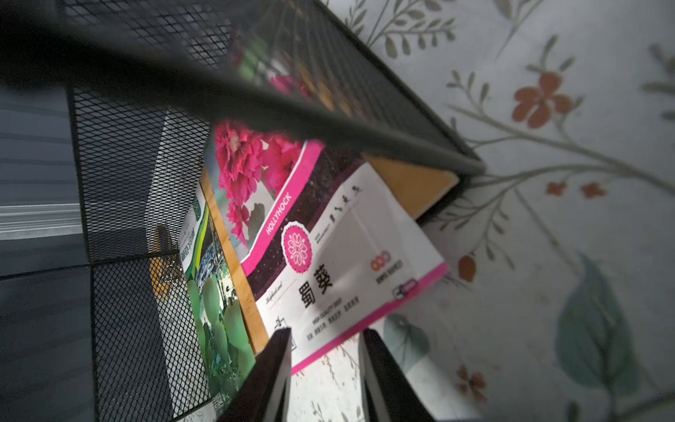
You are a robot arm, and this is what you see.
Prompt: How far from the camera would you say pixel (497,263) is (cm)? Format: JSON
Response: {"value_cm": 7.7}

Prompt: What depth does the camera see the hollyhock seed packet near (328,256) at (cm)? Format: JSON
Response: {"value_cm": 10.8}

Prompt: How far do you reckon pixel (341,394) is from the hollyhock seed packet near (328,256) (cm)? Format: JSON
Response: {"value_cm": 7.7}

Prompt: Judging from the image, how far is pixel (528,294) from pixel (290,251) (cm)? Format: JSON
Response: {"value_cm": 10.0}

